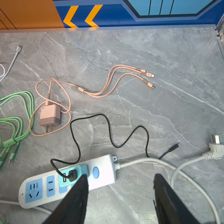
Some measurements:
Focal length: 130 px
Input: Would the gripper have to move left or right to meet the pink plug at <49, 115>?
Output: From what I can see, left.
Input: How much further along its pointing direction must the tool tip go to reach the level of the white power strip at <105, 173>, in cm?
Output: 10.8 cm from the fingertips.
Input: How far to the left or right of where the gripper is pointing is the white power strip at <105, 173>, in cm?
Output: Approximately 3.4 cm left.
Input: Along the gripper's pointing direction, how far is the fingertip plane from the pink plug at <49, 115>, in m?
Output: 0.200 m or so.
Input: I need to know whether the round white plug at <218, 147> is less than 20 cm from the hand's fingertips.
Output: no
